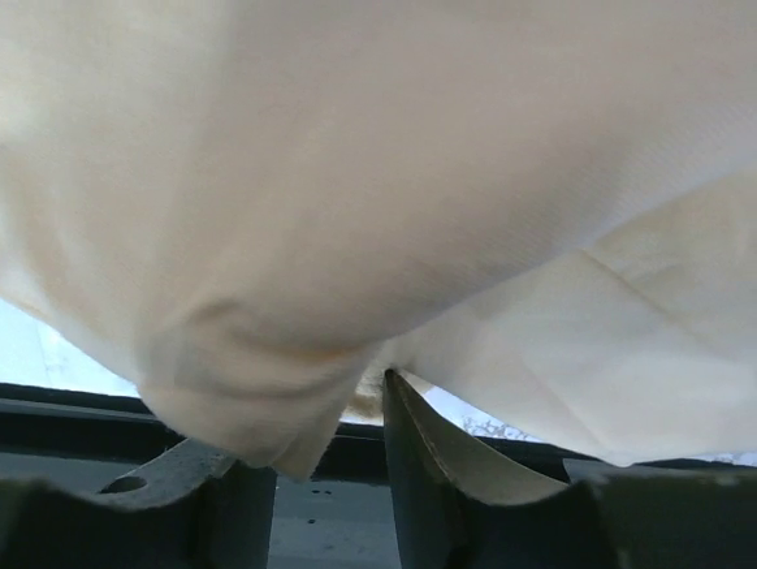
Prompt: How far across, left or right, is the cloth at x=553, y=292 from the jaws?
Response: To be in line with the cloth, the fingertips should slide 60 mm to the right.

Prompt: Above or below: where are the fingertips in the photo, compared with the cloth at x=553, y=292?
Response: In the photo, the fingertips are below the cloth at x=553, y=292.

